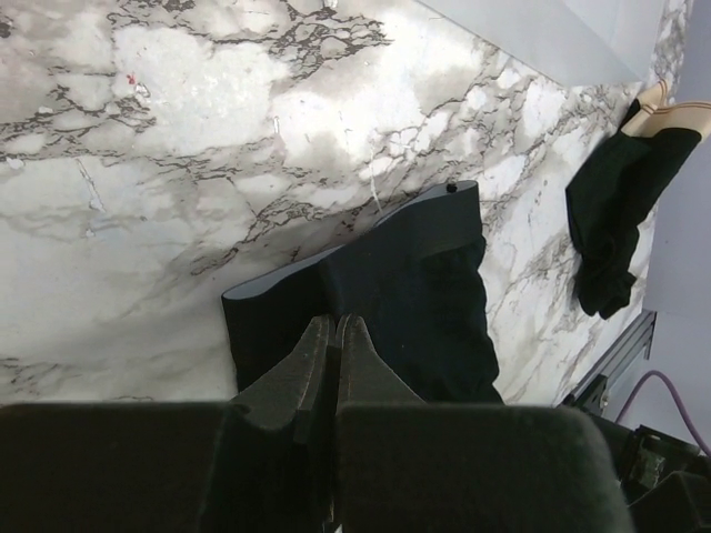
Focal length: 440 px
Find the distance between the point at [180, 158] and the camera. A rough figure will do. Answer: About 0.16 m.
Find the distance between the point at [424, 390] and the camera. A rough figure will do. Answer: About 0.26 m.
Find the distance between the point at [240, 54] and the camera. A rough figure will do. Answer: About 0.16 m.
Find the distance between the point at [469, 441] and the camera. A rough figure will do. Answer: About 0.03 m.
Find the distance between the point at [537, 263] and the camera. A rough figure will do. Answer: About 0.38 m.
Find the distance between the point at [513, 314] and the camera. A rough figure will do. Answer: About 0.37 m.
